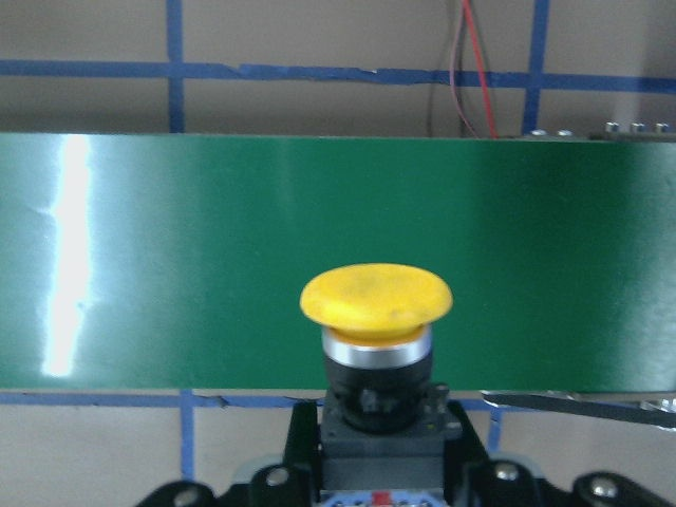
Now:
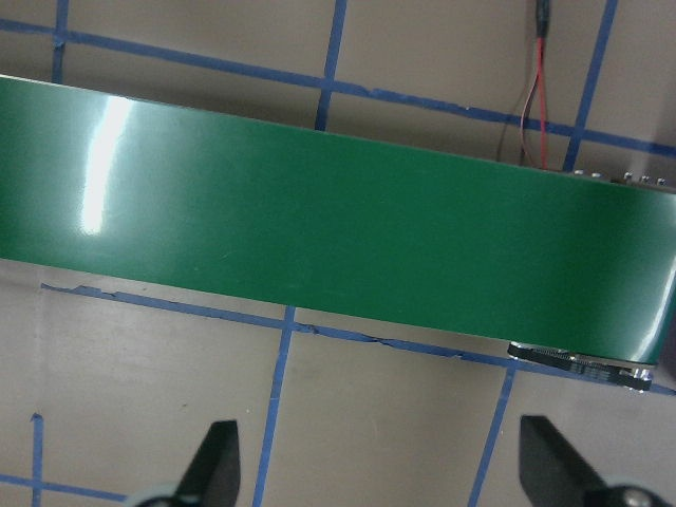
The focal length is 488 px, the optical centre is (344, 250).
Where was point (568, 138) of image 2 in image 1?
[523, 90]
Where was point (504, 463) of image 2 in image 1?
out of view
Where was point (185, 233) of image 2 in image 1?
out of view
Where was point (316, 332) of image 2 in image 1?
[225, 404]
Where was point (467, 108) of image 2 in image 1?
[374, 71]
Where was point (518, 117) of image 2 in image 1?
[446, 73]
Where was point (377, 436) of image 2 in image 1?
out of view
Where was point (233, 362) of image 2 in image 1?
[126, 460]
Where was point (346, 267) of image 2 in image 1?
[223, 322]
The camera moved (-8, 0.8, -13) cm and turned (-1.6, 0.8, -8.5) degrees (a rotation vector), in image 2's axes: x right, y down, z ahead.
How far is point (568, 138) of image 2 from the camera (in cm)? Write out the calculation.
Same point in image 1: (523, 90)
Lens distortion: small
Without the rotation = (523, 90) rotated by (1.6, -0.8, 8.5) degrees = (540, 104)
Parallax in y = 104 − 138 = -34 px
Pixels from centre = 104 − 250 = -146 px
Depth = (focal length × move down − pixels from centre × move ahead) ÷ parallax = (488 × 0.8 − (-146) × (-13)) ÷ (-34) = (390.4 − 1898) ÷ (-34) = -1507.6 ÷ (-34) = 44.3 cm
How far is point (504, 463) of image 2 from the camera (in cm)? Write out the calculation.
Same point in image 1: out of view, so can't triangulate
Depth by eye ≈ 53.1 cm
